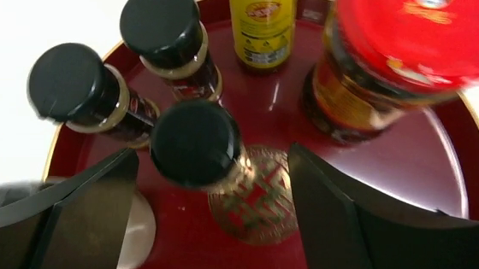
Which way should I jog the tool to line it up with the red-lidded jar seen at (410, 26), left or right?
right
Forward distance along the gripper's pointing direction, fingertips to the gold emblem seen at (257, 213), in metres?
about 0.015m
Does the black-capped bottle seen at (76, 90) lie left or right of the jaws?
left
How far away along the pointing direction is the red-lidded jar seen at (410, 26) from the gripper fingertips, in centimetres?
about 1.6cm
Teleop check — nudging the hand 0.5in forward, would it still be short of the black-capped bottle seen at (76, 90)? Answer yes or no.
yes
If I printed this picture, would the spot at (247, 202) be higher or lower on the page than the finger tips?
lower
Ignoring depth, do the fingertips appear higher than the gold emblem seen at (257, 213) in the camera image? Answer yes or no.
yes
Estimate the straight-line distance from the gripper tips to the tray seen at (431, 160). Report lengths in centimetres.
about 17.2cm
